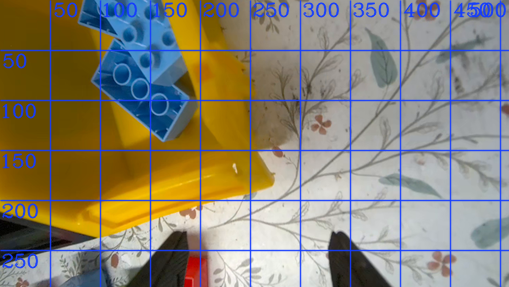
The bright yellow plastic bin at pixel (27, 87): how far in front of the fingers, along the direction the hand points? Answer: 5.6 cm
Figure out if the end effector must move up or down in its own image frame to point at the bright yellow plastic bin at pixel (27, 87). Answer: up
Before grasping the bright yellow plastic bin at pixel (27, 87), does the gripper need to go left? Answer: yes
